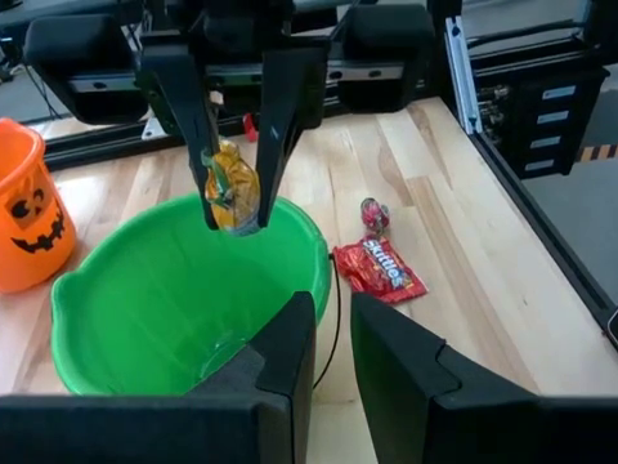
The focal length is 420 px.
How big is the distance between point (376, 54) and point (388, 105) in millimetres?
39

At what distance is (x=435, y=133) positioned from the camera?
0.544m

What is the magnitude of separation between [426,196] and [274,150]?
31.0 cm

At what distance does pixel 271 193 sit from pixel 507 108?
56.7 centimetres

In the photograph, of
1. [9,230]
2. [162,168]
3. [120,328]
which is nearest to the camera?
[120,328]

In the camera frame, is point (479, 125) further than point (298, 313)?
Yes

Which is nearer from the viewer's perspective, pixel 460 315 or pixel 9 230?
pixel 460 315

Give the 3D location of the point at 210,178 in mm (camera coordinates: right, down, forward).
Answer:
(-42, -22, 175)

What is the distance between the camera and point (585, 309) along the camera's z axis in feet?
1.111

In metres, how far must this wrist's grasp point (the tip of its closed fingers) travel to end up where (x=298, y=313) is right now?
0.022

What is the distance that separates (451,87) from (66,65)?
1.626 feet

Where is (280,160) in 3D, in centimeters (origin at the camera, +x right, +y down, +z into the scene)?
(-1.3, -3.3, 19.0)

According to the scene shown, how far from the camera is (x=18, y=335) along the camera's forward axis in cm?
40.5

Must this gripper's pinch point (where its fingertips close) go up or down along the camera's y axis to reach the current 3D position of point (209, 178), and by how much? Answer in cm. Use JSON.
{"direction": "up", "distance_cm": 4.3}

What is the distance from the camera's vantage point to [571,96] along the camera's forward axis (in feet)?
2.002

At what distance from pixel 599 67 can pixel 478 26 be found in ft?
8.678

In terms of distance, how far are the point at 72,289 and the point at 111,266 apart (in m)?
0.035

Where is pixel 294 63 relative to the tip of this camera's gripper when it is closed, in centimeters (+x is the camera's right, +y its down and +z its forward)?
(-1.3, -9.5, 7.6)

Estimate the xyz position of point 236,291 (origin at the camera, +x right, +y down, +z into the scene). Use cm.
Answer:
(-6.1, 5.0, 34.8)

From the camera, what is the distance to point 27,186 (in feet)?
1.282

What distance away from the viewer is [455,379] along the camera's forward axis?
0.063 meters

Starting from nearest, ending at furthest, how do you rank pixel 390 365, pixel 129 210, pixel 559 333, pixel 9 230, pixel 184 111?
pixel 390 365 < pixel 184 111 < pixel 559 333 < pixel 9 230 < pixel 129 210

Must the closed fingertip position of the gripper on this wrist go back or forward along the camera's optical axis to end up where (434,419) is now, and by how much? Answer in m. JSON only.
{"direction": "back", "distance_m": 0.053}

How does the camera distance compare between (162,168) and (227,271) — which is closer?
(227,271)

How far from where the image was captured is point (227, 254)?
332 mm

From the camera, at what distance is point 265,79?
0.187 metres

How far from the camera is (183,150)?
2.015ft
